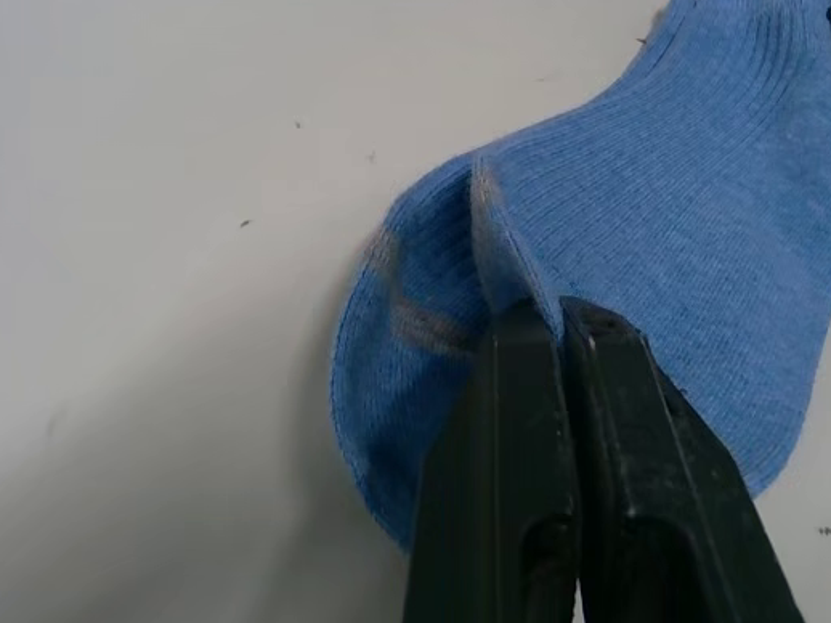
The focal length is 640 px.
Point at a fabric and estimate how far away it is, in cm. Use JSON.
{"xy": [711, 199], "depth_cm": 15.0}
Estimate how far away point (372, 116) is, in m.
0.14
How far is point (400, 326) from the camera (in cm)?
10.8
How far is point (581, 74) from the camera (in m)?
0.18
